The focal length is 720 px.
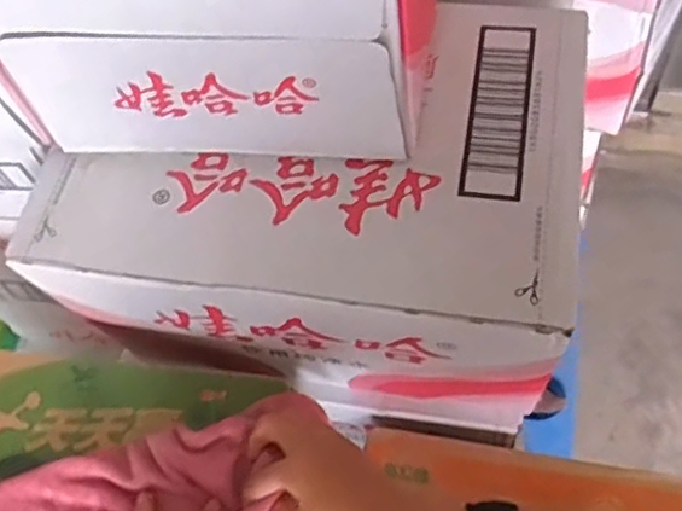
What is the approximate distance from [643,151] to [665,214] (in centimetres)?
14.4

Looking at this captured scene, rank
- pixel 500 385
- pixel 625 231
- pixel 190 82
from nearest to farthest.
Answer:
1. pixel 190 82
2. pixel 500 385
3. pixel 625 231

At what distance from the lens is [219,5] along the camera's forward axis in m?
0.38

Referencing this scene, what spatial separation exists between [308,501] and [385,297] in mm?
134

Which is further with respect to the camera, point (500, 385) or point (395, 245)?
point (500, 385)

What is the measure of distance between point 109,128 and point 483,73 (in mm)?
263

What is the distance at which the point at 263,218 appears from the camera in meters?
0.49

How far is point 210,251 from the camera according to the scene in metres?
0.48

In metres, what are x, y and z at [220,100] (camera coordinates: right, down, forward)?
(-0.075, -0.097, 0.450)

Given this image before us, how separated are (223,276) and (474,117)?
0.20m

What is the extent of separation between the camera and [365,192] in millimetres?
484

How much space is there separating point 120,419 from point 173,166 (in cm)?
18.9

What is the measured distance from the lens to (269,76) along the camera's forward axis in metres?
0.43

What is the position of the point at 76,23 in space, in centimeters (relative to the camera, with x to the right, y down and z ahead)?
(-14.8, -13.0, 40.3)

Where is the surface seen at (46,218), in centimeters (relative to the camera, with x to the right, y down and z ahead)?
(-20.4, -2.6, 50.4)

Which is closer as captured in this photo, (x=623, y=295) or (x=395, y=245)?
(x=395, y=245)

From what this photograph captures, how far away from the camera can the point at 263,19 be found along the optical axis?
384mm

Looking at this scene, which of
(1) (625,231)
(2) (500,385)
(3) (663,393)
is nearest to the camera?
(2) (500,385)

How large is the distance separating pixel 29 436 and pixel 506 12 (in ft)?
1.54

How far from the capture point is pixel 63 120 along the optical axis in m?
0.48

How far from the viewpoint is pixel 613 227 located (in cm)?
148.0

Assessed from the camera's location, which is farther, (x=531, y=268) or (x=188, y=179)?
(x=188, y=179)

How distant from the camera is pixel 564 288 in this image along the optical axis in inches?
17.24
